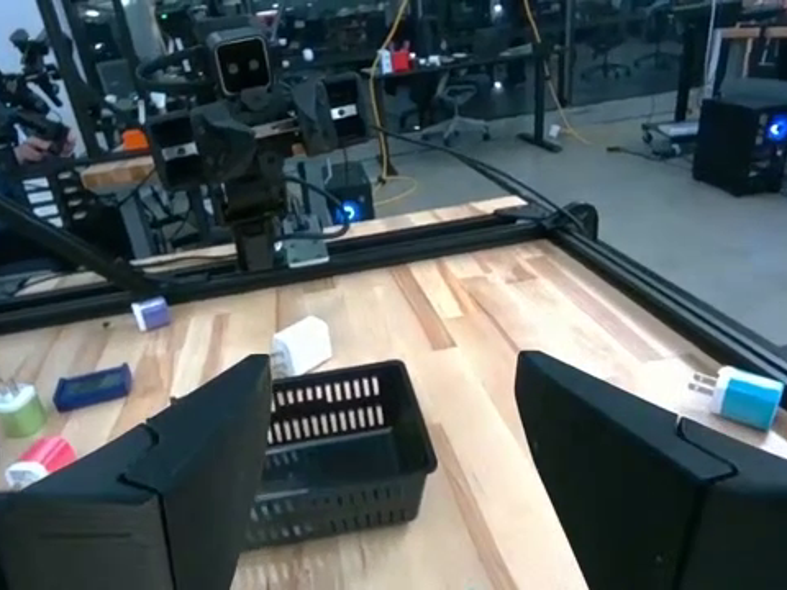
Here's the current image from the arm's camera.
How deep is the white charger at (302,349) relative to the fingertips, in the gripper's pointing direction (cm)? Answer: Looks like 32.9 centimetres.
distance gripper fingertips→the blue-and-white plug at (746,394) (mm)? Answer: The gap is 351 millimetres.
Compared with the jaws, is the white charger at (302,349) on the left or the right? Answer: Left, no doubt.
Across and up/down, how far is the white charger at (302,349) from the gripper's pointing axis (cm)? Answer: To line the gripper up with the white charger at (302,349) in its own frame, it should move 5.8 centimetres to the left and 15.8 centimetres down.
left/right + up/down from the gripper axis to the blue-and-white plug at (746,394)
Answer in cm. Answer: Shift 24.9 centimetres to the right and 13.1 centimetres down.
